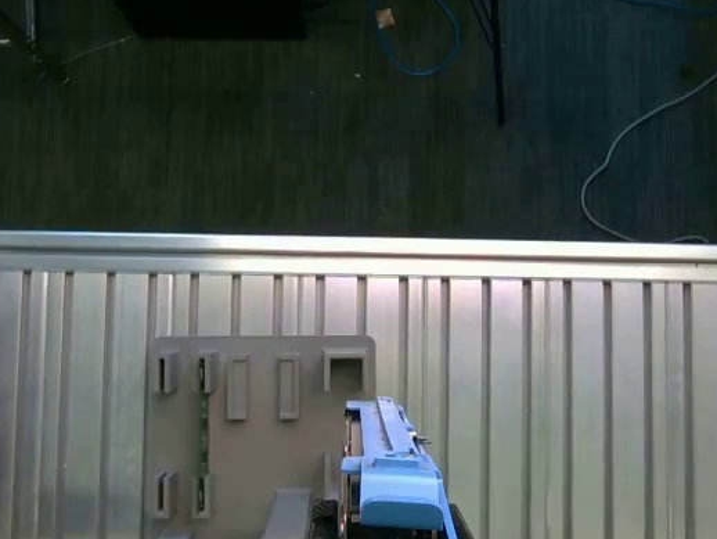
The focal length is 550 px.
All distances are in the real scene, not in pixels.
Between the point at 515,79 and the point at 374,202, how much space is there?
19.31 inches

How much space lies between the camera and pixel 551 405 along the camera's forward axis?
52.1cm

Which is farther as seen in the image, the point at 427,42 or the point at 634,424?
the point at 427,42

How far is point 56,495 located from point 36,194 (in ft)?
3.518

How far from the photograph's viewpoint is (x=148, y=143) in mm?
1373

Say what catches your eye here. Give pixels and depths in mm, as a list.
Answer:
- disk (388, 473): 124 mm

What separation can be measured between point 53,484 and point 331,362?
284 mm

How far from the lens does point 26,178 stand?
1.352m

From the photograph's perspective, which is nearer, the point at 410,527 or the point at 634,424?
the point at 410,527

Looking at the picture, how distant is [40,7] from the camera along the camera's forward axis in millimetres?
1396

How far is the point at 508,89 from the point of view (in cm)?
142.6

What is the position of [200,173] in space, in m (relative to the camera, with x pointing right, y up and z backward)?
(-0.395, 0.237, -1.370)

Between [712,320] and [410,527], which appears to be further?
[712,320]

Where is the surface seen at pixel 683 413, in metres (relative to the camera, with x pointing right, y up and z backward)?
(0.316, -0.140, -0.524)

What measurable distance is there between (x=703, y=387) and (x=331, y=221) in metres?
0.964

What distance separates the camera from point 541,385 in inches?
20.56

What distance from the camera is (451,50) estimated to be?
1.429m

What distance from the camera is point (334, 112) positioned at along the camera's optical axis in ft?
4.590
